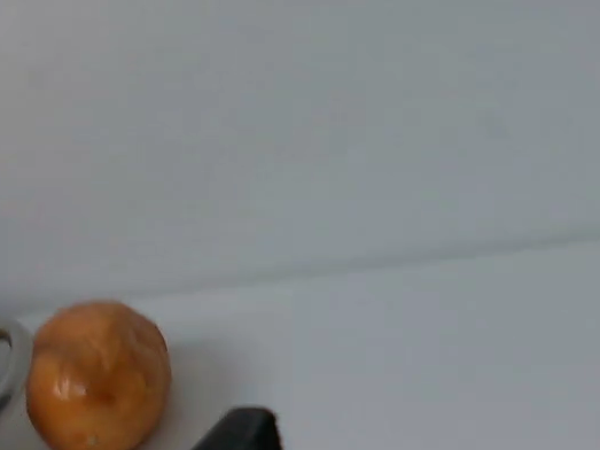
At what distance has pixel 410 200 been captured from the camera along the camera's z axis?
1.923 ft

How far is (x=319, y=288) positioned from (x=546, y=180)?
0.141 m

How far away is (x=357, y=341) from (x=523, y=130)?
147 mm

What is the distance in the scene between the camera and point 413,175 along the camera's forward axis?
0.577 m

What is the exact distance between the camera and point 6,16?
1.781 ft

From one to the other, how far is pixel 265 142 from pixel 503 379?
18.8 cm

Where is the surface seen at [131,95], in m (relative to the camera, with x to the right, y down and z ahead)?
(-0.087, -0.068, 0.563)

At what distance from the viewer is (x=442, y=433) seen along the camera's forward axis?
456 millimetres

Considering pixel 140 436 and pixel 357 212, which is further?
pixel 357 212

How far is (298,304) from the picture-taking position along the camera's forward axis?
566 mm

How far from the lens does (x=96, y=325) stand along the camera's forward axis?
0.468 metres

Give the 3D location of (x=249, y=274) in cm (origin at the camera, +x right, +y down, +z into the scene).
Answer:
(-2.9, 2.9, 61.0)

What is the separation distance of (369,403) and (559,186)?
7.04 inches

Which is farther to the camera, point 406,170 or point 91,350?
point 406,170

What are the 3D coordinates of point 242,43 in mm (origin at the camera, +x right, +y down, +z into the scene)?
(-29, -93, 542)

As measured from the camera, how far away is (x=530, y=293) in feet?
1.743

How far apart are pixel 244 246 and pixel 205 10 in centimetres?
14.3

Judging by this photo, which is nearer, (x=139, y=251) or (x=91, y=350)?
(x=91, y=350)

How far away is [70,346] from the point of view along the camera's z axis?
18.14 inches

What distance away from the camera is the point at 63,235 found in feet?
2.018

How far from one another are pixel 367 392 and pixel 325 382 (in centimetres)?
2.3
